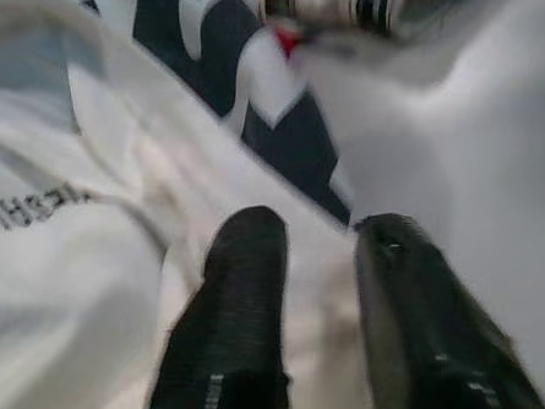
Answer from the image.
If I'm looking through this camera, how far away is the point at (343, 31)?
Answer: roughly 30.9 centimetres
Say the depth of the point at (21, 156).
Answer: roughly 19.3 centimetres
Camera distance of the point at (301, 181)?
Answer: roughly 16.5 centimetres
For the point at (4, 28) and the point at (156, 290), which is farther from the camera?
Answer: the point at (4, 28)
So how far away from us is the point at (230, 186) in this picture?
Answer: roughly 16.1 centimetres
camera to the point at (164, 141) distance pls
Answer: roughly 17.9 centimetres
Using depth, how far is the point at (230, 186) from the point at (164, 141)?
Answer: roughly 3.6 centimetres
